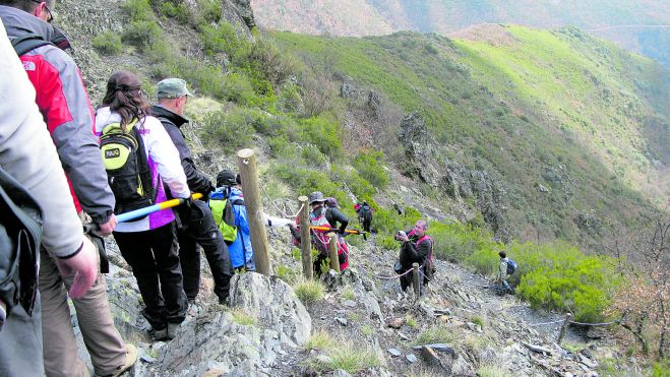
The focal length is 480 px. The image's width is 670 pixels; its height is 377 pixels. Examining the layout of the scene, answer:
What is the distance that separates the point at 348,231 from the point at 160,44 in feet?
33.8

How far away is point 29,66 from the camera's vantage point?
205 cm

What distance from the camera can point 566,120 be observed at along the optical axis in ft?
208

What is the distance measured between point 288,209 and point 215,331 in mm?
5990

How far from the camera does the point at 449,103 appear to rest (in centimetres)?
4734

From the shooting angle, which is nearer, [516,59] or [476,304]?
[476,304]

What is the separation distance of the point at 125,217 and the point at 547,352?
652 cm

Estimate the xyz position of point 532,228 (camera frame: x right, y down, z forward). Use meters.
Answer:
(11.94, 2.40, 29.33)

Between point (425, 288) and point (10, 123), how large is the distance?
6976 mm

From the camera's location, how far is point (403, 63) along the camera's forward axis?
54.8 meters

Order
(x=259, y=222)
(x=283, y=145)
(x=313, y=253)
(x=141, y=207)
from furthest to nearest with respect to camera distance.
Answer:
(x=283, y=145), (x=313, y=253), (x=259, y=222), (x=141, y=207)

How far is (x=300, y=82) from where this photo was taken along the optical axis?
66.3 feet

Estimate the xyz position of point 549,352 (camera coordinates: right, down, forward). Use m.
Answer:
(3.17, 2.42, 7.16)

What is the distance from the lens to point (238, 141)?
11.1 m

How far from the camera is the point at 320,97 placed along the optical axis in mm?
19250

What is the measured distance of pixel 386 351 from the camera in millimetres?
4461

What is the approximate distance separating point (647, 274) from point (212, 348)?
10.5m

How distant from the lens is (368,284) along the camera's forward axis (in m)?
6.38

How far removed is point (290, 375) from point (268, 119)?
10.9 meters

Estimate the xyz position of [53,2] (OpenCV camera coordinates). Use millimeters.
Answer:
(-1379, -911, 2373)

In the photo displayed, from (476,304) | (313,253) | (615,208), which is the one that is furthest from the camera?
(615,208)

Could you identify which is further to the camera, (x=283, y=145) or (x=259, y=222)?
(x=283, y=145)

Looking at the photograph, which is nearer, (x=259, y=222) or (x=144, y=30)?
(x=259, y=222)
